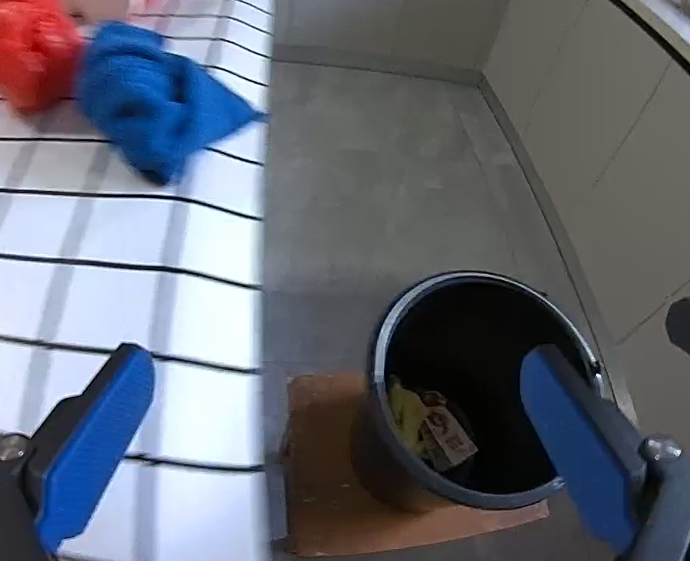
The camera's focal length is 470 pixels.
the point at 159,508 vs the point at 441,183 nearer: point at 159,508
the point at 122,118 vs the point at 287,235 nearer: point at 122,118
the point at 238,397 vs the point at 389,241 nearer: point at 238,397
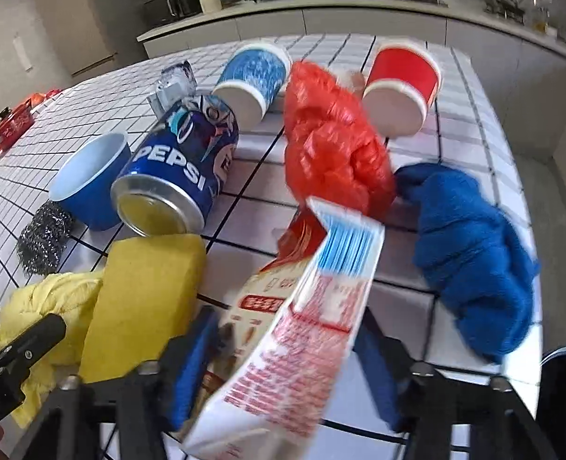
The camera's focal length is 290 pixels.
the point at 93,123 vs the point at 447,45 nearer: point at 93,123
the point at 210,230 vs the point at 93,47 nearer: point at 210,230
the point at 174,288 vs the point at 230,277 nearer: point at 174,288
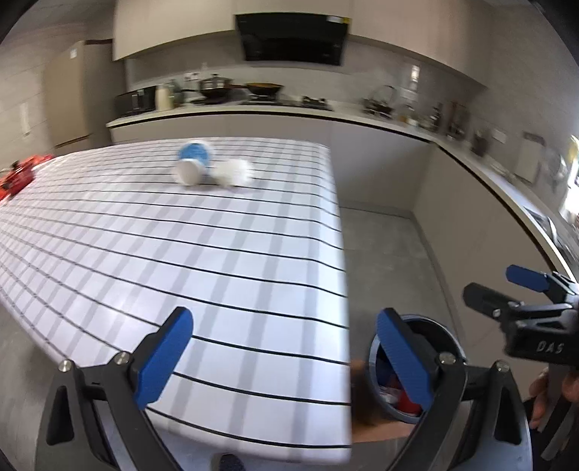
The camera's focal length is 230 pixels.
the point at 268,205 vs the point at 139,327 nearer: point at 139,327
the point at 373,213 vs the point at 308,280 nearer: point at 308,280
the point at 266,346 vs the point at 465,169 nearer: point at 266,346
